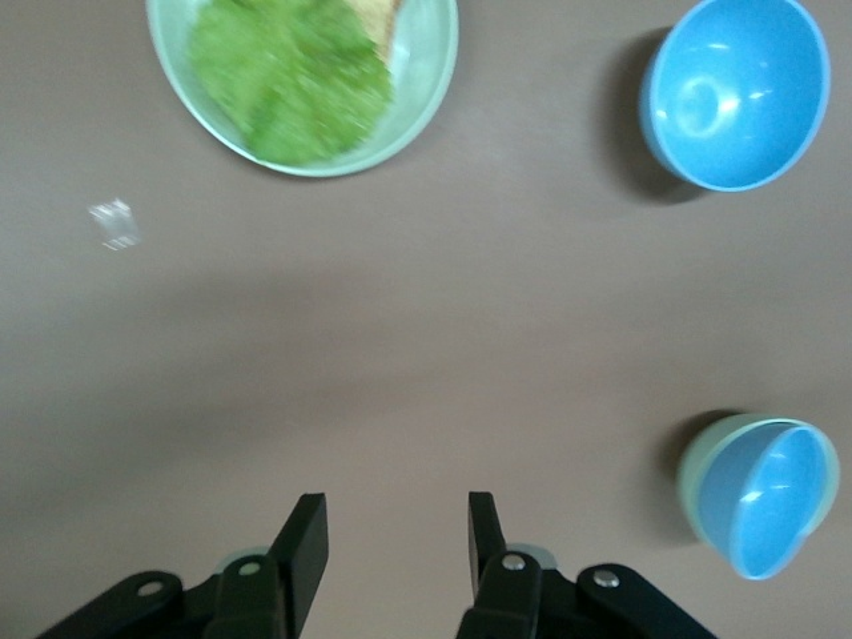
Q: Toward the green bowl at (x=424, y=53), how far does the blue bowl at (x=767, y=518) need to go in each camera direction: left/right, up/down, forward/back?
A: Left 31.2 centimeters, up 37.2 centimeters, back 9.5 centimeters.
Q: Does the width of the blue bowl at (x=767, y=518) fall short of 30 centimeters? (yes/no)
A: Yes.
